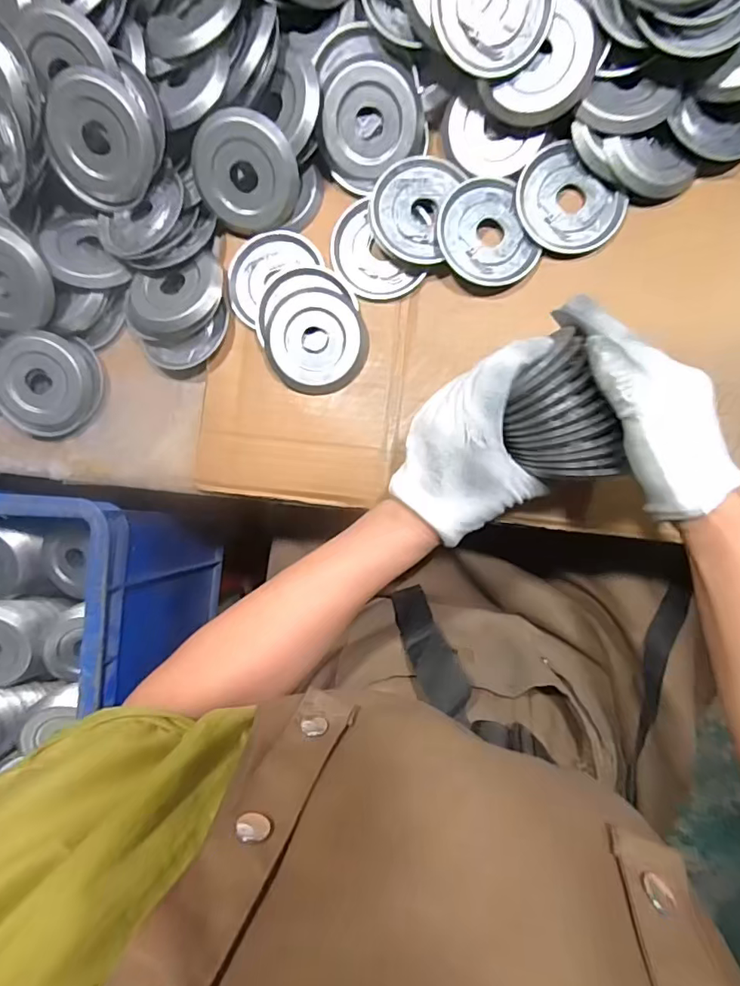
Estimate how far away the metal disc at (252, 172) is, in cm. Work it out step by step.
Edge pixels: (244, 107), (244, 236)
True size ≈ 10.5 cm
Size in pixels = 236 − 107 = 129 px
Focal length ≈ 500 px
Distance = focal length × true size / size in pixels = 500 × 10.5 / 129 = 40.7 cm
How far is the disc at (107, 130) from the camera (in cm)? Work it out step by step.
Edge pixels: (100, 70), (100, 209)
True size ≈ 11.3 cm
Size in pixels = 209 − 70 = 139 px
Distance = focal length × true size / size in pixels = 500 × 11.3 / 139 = 40.6 cm
